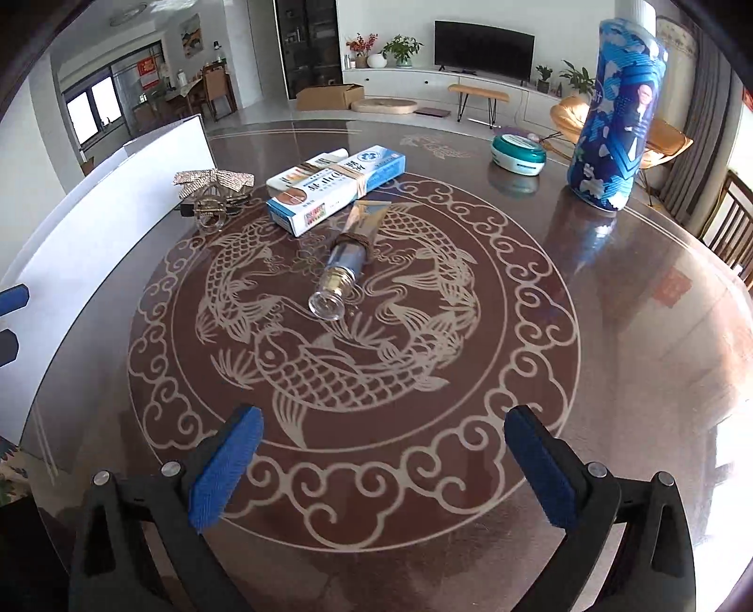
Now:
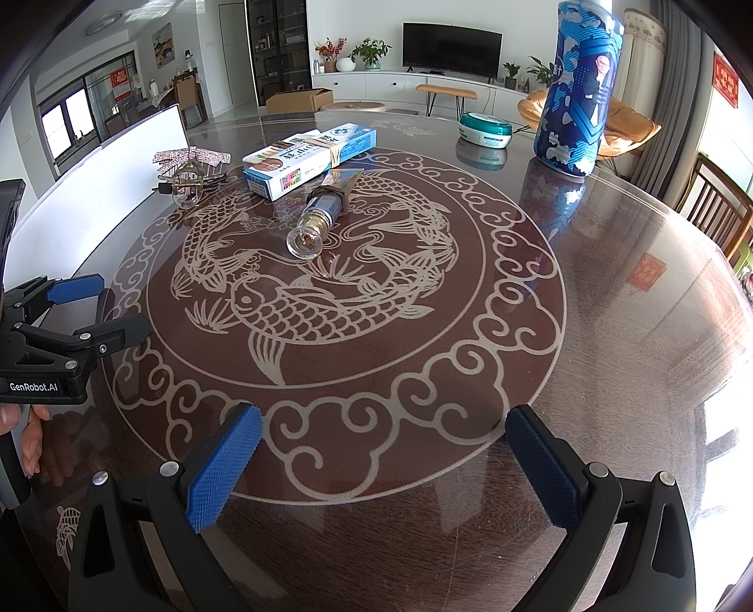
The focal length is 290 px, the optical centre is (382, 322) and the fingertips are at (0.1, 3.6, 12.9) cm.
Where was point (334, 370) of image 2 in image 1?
[351, 438]
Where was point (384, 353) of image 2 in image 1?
[398, 425]
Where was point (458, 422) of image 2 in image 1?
[457, 493]
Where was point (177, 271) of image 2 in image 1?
[201, 310]
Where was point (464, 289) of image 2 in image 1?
[480, 359]
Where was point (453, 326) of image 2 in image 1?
[465, 401]
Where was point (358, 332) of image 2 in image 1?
[375, 401]
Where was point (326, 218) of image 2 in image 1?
[348, 276]
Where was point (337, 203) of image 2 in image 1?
[360, 254]
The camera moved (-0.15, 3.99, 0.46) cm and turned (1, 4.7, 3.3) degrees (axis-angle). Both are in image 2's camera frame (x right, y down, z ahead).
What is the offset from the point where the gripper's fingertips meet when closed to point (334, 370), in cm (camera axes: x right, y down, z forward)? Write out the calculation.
In image 1: (351, 438)
Lens distortion: too large to triangulate
Depth by eye: about 12.9 cm
Right of the camera = (x - centre x) * depth / focal length = (334 - 382) * 12.9 / 290 = -2.1 cm
Down from the camera = (y - centre y) * depth / focal length = (370 - 322) * 12.9 / 290 = 2.1 cm
Offset = (right, down, depth) - fingertips = (-2.1, 2.1, 12.9) - (0.1, 3.6, 12.9) = (-2.2, -1.5, 0.0) cm
Between the fingers? maybe
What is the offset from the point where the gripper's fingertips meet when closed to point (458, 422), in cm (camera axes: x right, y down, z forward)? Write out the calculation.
In image 1: (457, 493)
Lens distortion: too large to triangulate
Depth by eye: about 11.4 cm
Right of the camera: about 3.2 cm
Down from the camera: about 4.2 cm
Offset = (right, down, depth) - fingertips = (3.2, 4.2, 11.4) - (0.1, 3.6, 12.9) = (3.1, 0.6, -1.5) cm
Between the fingers? maybe
